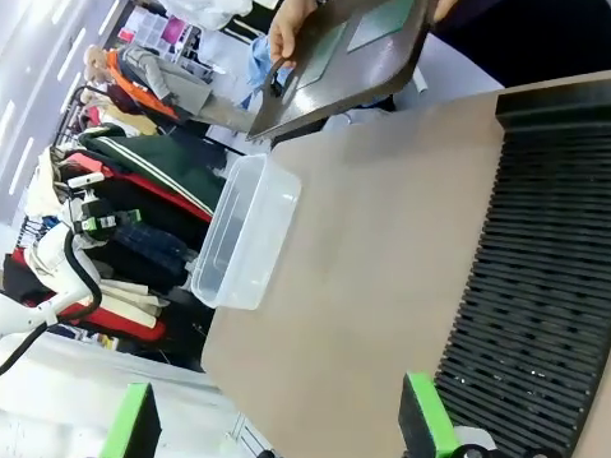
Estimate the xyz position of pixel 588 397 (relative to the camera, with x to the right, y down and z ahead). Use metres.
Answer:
(0.240, 0.135, 0.316)

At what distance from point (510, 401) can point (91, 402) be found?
1.935 metres

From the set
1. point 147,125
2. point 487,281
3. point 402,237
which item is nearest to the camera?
point 487,281

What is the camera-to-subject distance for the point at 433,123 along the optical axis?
2.172 feet

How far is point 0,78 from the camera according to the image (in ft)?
12.735

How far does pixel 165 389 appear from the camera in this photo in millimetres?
2085

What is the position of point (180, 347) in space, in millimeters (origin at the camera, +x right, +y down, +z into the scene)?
(-664, 631, 2331)

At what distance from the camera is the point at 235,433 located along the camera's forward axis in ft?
3.735

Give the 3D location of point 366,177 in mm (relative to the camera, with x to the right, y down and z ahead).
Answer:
(103, -86, 767)

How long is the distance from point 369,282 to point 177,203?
149.2cm

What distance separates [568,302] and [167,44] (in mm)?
8884

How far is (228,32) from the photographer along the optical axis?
251.5 cm

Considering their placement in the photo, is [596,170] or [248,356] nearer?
[596,170]

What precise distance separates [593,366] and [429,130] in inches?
17.00

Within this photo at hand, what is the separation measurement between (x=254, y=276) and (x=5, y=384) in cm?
149.5

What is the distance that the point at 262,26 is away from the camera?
238.9 cm

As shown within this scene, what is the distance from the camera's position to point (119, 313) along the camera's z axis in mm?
2010

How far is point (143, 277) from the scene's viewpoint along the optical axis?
2041mm

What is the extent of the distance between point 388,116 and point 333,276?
288mm

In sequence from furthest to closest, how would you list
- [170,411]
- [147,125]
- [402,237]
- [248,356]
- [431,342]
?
[147,125]
[170,411]
[248,356]
[402,237]
[431,342]

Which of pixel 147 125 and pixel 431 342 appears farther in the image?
pixel 147 125

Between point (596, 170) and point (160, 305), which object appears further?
point (160, 305)

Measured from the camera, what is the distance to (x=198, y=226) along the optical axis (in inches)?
82.25
